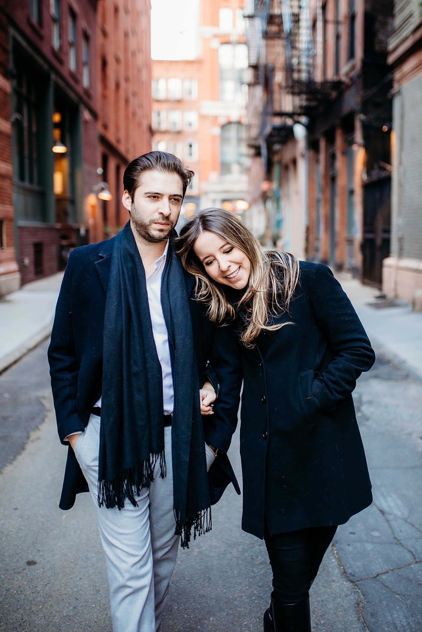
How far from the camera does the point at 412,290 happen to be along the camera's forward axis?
38.0 ft

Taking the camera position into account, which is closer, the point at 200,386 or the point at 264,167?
the point at 200,386

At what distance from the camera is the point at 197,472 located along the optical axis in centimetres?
218

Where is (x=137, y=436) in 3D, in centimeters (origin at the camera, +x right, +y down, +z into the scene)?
(-28, 45, 210)

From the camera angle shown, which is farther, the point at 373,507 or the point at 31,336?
the point at 31,336

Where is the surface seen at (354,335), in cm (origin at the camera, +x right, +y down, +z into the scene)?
(55, 8, 216)

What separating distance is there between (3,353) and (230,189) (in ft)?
156

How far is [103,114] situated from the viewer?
26.9 meters

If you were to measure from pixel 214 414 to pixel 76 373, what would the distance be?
0.59 m

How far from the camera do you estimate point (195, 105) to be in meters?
54.0

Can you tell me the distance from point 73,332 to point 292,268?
2.96ft

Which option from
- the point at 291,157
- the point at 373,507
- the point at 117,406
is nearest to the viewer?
the point at 117,406

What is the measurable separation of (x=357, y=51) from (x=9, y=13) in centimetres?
944

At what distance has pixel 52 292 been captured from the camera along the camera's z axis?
1409cm

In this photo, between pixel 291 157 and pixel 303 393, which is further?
pixel 291 157

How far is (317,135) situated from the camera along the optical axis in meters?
20.5

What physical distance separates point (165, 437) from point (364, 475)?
0.81 meters

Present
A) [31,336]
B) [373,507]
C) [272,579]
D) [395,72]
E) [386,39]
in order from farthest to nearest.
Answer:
[386,39] > [395,72] > [31,336] > [373,507] > [272,579]

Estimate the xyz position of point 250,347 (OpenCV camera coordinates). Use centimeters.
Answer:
(15, 12, 214)

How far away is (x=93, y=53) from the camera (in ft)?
79.2

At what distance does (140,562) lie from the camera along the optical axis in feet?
6.71

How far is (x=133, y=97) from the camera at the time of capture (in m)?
36.7

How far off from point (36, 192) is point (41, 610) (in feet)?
53.7
